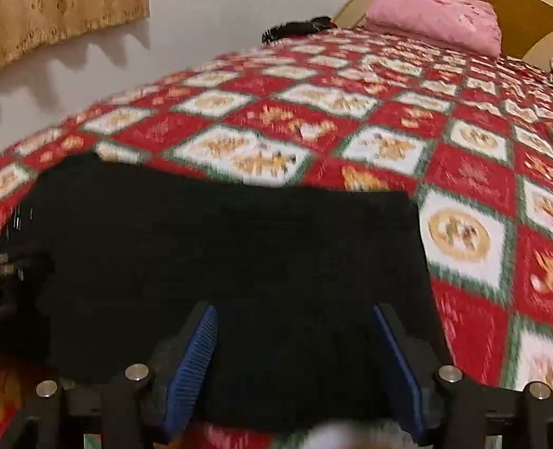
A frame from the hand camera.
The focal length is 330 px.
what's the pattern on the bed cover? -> Red and white checks with teddy bears
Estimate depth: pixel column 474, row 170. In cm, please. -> ~28.3 centimetres.
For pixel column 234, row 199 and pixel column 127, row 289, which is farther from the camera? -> Pixel column 234, row 199.
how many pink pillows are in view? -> Just one
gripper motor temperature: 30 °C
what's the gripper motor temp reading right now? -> The gripper motor is reading 30 °C.
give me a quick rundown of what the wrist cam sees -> A dark piece of fabric is lying on a bed with a patterned cover, with the gripper's two fingers at the bottom edge of the view. A pillow sits at the far end of the bed, and a pale wall with part of a curtain is at the upper left.
